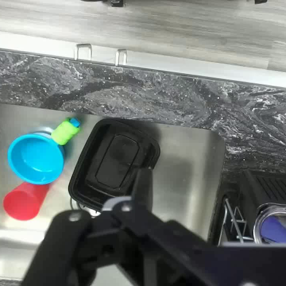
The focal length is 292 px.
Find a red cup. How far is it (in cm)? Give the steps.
Pixel: (21, 204)
Endpoints: (14, 218), (31, 183)
Size in pixels = sqrt((31 - 14)^2 + (218 - 183)^2) = 39 px
Real size: about 8.7 cm
Distance from the camera = focal length * real size / size in pixels = 292 * 8.7 / 39 = 65.1 cm
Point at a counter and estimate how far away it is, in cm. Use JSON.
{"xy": [180, 97], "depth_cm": 49.0}
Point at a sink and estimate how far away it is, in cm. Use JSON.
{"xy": [185, 178], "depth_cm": 70.1}
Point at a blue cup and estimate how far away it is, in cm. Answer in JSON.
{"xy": [37, 159], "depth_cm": 66.6}
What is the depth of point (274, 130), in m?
0.514
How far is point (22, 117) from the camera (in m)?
0.627
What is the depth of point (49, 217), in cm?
73.4
